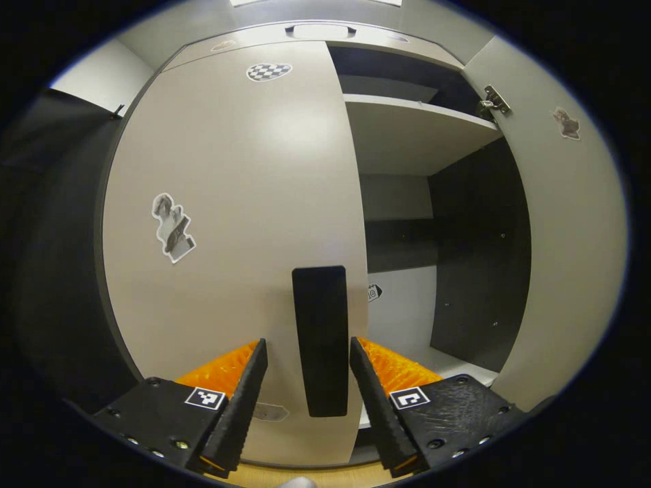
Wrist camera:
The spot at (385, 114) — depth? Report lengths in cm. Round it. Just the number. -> 20
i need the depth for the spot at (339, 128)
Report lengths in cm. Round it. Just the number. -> 17
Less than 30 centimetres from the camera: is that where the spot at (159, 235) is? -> Yes.
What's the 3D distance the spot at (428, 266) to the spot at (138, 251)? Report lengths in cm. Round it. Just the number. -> 52
